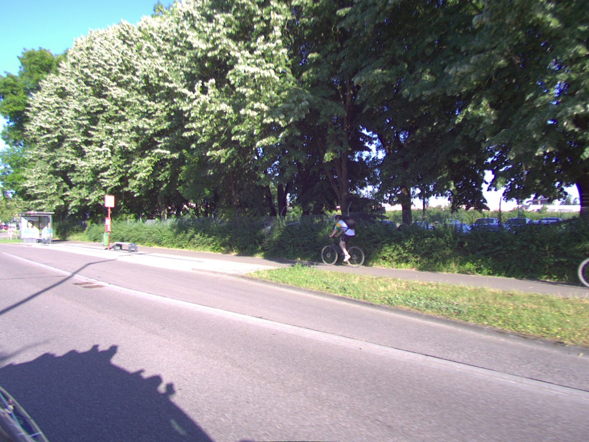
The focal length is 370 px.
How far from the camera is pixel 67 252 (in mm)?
20816

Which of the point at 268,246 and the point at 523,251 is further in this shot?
the point at 268,246

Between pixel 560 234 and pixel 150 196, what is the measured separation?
31566 mm

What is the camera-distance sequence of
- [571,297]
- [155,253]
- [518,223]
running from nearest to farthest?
[571,297], [518,223], [155,253]

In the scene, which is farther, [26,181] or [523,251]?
[26,181]

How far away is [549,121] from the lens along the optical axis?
22.3ft

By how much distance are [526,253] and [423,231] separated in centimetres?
298

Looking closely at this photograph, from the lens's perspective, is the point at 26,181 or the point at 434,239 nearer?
the point at 434,239

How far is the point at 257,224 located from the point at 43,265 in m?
9.22

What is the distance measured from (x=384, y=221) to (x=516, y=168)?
16.5 ft

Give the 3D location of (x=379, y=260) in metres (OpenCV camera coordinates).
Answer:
(2.71, 1.24, 11.73)

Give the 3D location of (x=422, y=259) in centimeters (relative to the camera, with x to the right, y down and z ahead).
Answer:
(414, 122, 1188)

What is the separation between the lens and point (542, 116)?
669cm

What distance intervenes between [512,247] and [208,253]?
525 inches

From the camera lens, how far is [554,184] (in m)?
11.4

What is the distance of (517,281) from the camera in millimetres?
9084

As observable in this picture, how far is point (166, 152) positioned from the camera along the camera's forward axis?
1799cm

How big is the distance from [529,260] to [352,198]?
8.90m

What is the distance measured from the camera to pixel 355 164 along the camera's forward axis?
17135 mm

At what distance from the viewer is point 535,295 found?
7.30 m

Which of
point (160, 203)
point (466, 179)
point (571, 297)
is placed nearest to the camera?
point (571, 297)

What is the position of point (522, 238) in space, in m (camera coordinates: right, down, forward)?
(6.31, 0.47, 10.12)

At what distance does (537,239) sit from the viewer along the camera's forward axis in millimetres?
10139
